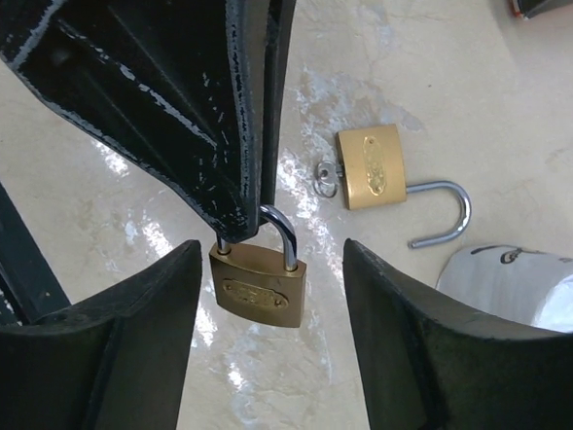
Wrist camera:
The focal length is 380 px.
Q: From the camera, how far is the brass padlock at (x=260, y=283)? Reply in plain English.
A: The distance between the camera and the brass padlock at (x=260, y=283) comes out to 14cm.
